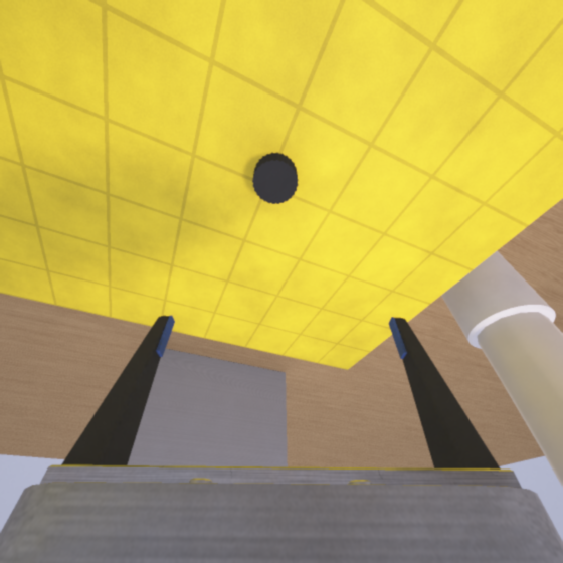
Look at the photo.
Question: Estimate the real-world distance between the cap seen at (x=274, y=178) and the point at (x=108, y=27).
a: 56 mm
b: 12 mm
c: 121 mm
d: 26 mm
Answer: c: 121 mm

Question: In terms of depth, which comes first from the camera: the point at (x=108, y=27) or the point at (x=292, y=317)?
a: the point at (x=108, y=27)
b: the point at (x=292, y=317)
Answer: a: the point at (x=108, y=27)

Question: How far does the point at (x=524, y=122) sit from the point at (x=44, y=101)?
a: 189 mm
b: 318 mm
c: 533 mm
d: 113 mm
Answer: b: 318 mm

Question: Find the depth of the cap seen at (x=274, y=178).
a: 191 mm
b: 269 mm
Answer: a: 191 mm

